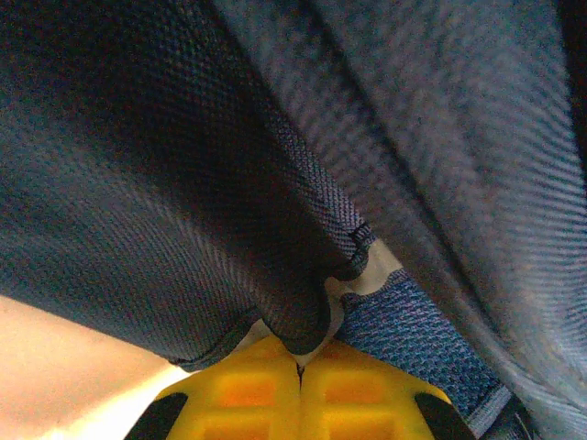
What's the spatial distance between the point at (67, 268) and the point at (70, 200) (cm)? Return JSON.
=> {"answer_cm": 1.6}
What's the depth to the point at (281, 340) (cm)? Return JSON.
=> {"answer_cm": 8.5}
Between the point at (109, 194) and the point at (281, 340), how far is it (cm)? Return JSON.
=> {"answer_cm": 4.9}
Range to the point at (109, 194) (cm)? Return JSON.
=> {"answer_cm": 6.6}
From the viewpoint of this shot, is the point at (70, 200) under 20 cm away? Return JSON.
=> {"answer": true}
Let me know the depth of the point at (270, 387). Answer in cm. Return JSON.
=> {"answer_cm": 6.9}
From this vantage point, how far off is the point at (67, 268) (cm)? Return JSON.
=> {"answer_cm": 7.5}
how far is it the point at (336, 199) to the point at (163, 331)
Answer in cm. Return JSON.
=> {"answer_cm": 5.1}
